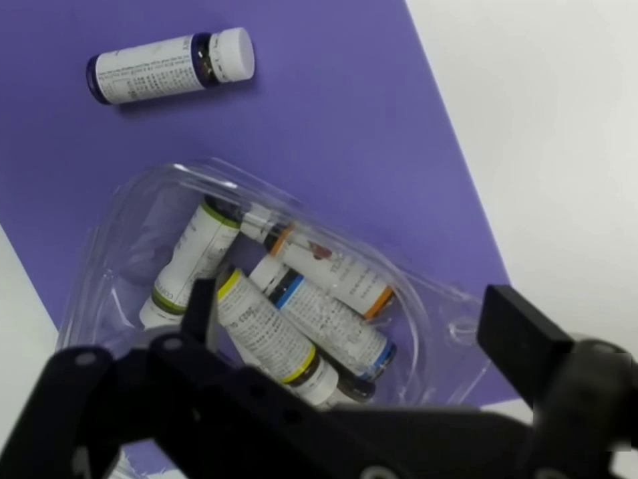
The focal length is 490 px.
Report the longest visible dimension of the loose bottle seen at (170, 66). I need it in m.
0.082 meters
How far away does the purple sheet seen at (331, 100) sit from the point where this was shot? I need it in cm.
22.9 centimeters
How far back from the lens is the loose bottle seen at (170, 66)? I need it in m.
0.222 meters
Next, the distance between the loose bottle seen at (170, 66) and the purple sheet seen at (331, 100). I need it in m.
0.075 meters
